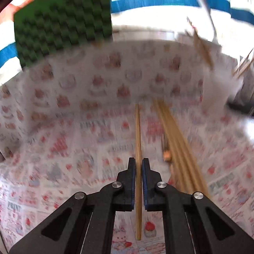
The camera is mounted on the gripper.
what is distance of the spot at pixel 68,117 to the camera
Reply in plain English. The spot at pixel 68,117 sits about 245 mm away.
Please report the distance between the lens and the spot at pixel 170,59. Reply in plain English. 214 mm or so.
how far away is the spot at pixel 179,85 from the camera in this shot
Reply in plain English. About 265 mm from the camera.
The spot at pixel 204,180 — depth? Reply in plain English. I'd estimate 125 mm.
